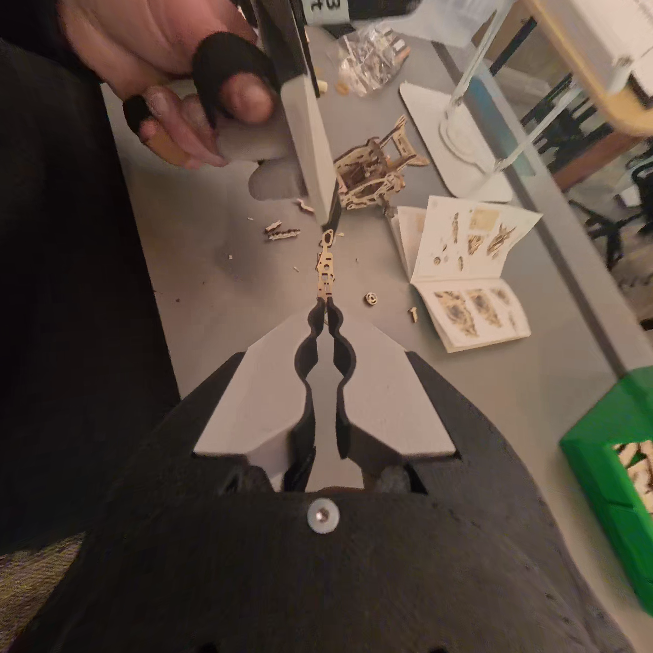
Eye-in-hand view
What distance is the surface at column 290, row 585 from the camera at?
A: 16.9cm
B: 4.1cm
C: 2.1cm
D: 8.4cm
B
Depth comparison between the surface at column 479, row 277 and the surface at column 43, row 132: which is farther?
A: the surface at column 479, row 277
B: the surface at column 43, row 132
A
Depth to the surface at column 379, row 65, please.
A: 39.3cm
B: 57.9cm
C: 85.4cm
A
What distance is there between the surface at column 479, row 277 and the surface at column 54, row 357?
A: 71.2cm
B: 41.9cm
B
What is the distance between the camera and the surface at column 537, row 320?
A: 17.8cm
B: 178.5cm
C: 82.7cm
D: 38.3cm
D
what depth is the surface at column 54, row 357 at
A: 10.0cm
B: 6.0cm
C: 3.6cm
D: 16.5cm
D
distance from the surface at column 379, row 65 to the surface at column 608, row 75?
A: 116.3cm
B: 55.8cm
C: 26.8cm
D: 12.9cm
C
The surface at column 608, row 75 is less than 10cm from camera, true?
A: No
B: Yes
A
